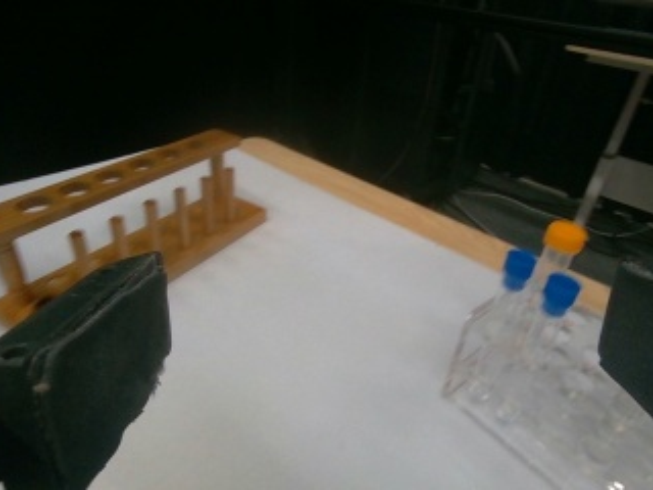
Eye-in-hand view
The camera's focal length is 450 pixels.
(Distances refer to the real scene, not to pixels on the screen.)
distance pixel (439,35) to pixel (29,268)	4.3 feet
direct distance pixel (437,341)–pixel (254,107)	4.8 feet
depth reading for pixel (254,107)	5.3 feet
pixel (478,362) → pixel (545,92) length	6.6 feet
depth at pixel (29,268)	1.3 feet
farther one between pixel (439,35) and pixel (478,362)	pixel (439,35)
